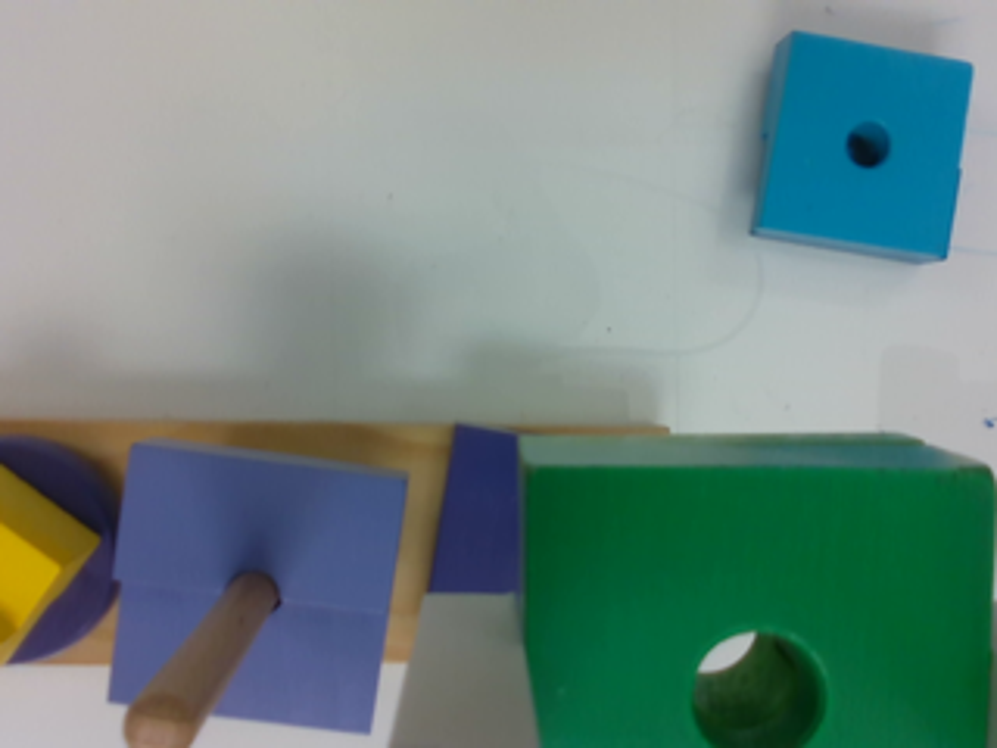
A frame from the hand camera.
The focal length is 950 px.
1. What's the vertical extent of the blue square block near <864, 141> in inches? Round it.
It stands 1 in high.
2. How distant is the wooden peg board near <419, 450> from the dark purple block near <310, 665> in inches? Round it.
~3 in
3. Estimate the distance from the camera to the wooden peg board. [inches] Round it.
13 in or so.
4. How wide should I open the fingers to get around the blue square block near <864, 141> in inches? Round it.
About 3 in, judging by the image.
